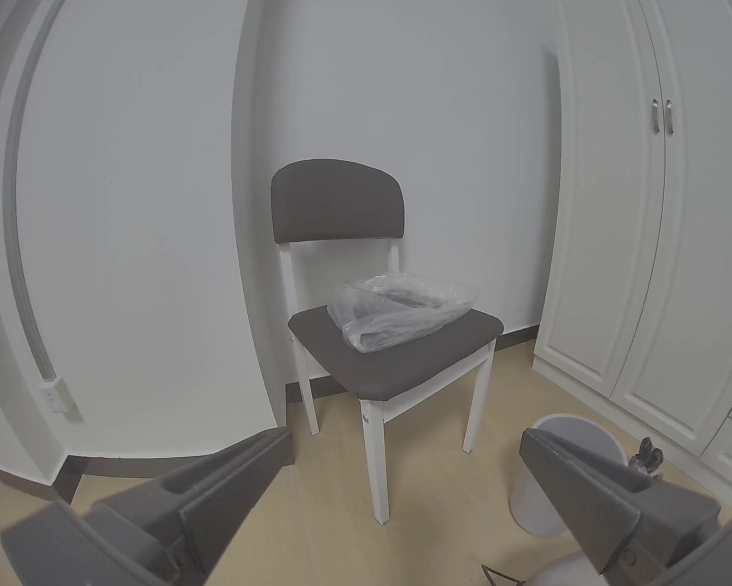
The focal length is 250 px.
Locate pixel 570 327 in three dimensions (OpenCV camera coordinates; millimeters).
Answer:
(789, 128, 781)

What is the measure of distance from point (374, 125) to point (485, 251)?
2.159 ft

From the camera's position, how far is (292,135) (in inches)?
27.08

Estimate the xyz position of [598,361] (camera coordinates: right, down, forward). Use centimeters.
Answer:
(83.3, 24.1, 66.1)

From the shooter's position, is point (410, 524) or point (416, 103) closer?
point (410, 524)

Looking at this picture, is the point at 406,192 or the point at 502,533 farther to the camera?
the point at 406,192

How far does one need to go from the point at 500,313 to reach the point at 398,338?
0.948m

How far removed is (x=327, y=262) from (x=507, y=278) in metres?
0.822

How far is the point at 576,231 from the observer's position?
28.42 inches

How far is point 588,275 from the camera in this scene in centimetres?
69.2

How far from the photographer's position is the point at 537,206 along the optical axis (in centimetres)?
100.7

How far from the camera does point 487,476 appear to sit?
547 mm

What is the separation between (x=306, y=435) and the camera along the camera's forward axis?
0.768m

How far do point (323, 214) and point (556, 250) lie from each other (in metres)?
0.872

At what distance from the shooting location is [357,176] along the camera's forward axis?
0.648 metres

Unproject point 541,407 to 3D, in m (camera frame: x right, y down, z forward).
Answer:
(0.659, 0.436, 0.760)

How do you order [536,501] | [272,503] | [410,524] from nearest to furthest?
[536,501], [410,524], [272,503]

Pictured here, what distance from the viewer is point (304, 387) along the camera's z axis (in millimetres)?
700

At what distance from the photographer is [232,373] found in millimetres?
543

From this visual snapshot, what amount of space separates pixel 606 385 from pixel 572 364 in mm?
164

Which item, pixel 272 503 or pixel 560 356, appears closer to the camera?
pixel 272 503

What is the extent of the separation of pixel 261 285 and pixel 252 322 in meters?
0.213

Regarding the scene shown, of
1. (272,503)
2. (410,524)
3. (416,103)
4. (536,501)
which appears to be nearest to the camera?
(536,501)
